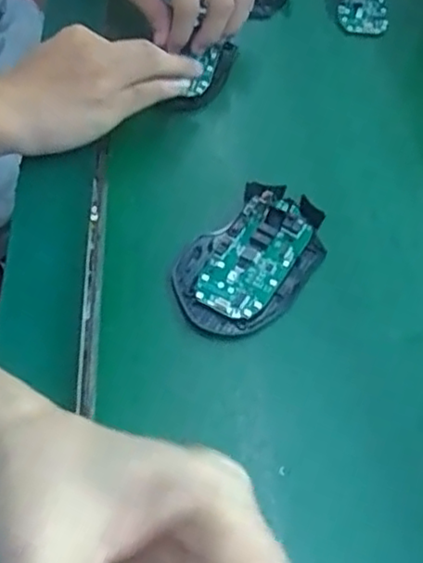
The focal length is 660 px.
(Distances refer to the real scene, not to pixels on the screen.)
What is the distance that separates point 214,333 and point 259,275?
4.7 cm

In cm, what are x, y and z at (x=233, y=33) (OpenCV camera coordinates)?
(1.8, -19.9, 52.0)

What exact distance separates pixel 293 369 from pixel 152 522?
28.1cm

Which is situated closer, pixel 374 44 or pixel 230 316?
pixel 230 316

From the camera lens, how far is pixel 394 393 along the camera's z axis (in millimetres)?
428

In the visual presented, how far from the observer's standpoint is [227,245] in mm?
418

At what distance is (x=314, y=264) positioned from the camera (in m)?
0.42

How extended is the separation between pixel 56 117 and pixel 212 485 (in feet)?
1.05

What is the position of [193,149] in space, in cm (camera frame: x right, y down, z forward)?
(-1.4, -10.2, 50.7)

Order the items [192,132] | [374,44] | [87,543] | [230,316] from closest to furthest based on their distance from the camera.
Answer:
[87,543] < [230,316] < [192,132] < [374,44]

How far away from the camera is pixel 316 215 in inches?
17.02

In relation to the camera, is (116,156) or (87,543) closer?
(87,543)

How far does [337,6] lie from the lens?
0.58 metres

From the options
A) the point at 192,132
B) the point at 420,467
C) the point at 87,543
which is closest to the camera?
the point at 87,543

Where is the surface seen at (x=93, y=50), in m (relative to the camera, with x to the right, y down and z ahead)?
(-0.080, -0.158, 0.450)

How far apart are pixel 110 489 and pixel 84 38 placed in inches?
13.92

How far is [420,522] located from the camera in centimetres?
42.7

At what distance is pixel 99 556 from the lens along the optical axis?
16.7 centimetres

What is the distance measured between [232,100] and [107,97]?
0.11 m

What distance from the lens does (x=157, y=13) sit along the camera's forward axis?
50.2 centimetres

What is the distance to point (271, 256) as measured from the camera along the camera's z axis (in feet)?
1.35

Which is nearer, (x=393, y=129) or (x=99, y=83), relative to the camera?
(x=99, y=83)

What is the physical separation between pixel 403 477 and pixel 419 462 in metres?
0.01
